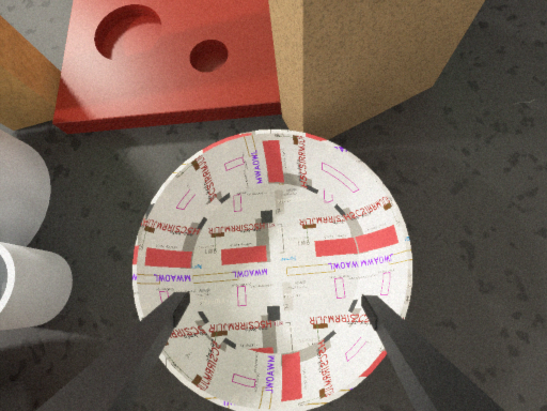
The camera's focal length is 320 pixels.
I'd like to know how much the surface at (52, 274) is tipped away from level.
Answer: 89°
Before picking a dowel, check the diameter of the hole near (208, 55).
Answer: 28 mm
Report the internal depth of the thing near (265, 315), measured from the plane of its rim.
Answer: 35 mm
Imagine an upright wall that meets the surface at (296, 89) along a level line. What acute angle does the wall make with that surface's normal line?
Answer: 90°
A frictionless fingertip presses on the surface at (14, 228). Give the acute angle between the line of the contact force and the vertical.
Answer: 90°
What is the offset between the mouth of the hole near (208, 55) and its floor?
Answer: 12 mm
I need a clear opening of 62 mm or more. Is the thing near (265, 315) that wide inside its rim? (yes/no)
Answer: Yes
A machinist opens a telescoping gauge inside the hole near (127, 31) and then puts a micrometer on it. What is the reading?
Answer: 52 mm
